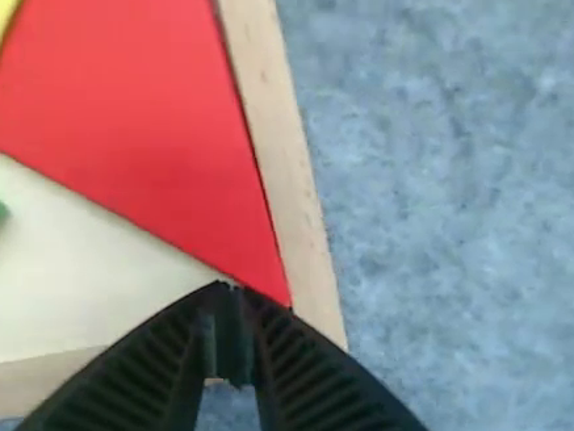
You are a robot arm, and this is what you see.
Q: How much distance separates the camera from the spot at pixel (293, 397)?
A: Roughly 9.5 cm from the viewpoint.
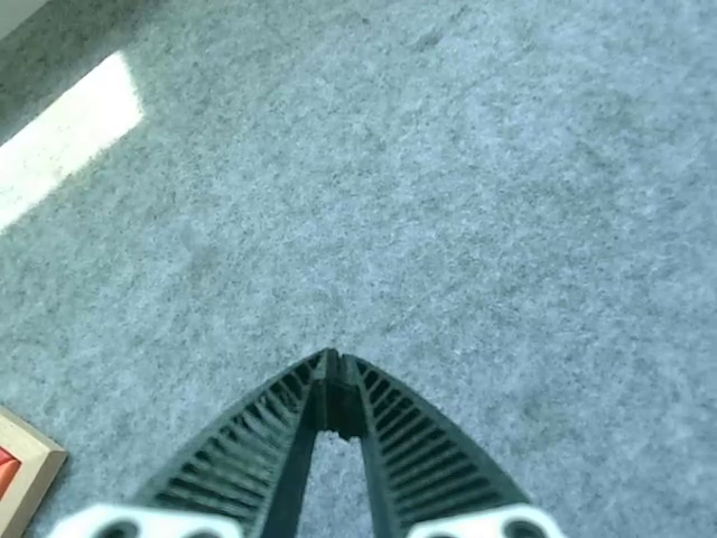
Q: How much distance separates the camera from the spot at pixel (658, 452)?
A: Roughly 14.1 cm from the viewpoint.
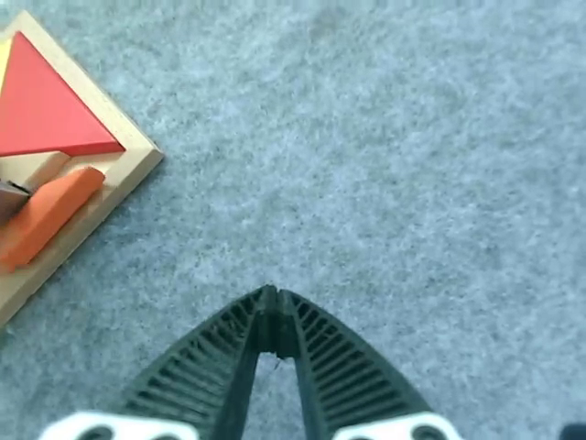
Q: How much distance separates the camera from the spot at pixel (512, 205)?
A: Roughly 13.8 cm from the viewpoint.
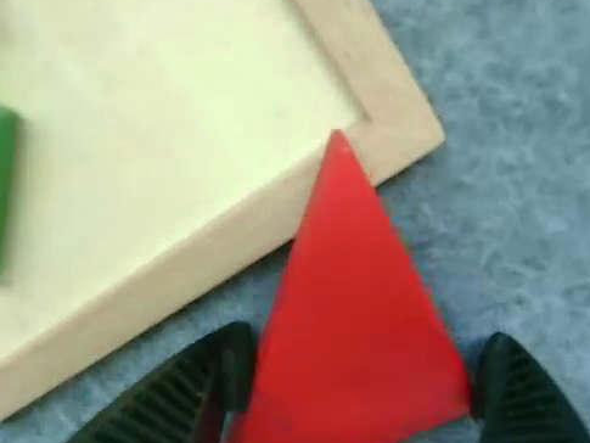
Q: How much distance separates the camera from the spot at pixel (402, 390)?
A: Roughly 10.7 cm from the viewpoint.
